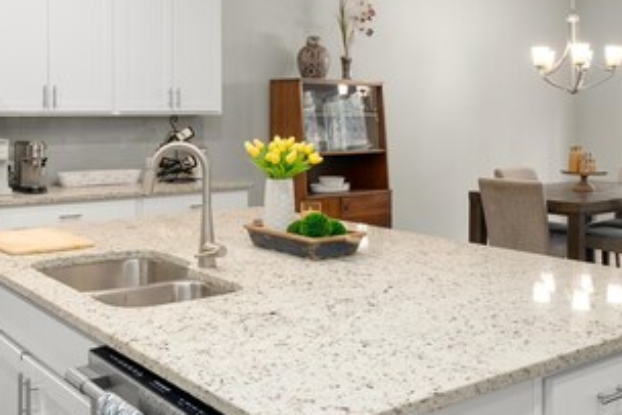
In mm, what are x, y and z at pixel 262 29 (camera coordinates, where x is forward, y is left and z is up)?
(5674, 358, 1325)

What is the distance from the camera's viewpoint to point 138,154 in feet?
16.5

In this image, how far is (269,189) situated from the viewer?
2.58 m

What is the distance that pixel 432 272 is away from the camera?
2249 millimetres

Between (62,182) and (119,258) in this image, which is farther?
(62,182)

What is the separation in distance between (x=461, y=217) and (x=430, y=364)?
596 cm

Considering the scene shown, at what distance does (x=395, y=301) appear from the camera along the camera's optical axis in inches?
75.2

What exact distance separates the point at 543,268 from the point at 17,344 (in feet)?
4.89

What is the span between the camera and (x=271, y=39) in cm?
572

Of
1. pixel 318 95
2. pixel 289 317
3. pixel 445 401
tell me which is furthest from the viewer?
pixel 318 95

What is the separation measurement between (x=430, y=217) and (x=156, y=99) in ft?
10.3

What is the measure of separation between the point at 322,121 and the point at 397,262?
343 centimetres

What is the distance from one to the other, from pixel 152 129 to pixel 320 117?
1.29 m

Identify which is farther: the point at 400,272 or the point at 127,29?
the point at 127,29

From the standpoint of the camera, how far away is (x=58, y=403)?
72.9 inches

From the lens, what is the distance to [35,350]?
6.50 feet

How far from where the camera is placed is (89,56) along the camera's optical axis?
174 inches

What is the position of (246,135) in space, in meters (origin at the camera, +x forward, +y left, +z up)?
(5.66, 0.48, 0.53)

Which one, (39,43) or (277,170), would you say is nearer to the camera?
(277,170)

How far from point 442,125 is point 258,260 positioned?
196 inches

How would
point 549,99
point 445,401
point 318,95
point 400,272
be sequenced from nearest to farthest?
1. point 445,401
2. point 400,272
3. point 318,95
4. point 549,99

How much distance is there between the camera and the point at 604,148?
8125 mm

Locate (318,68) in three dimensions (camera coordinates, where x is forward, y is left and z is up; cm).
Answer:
(564, -5, 102)
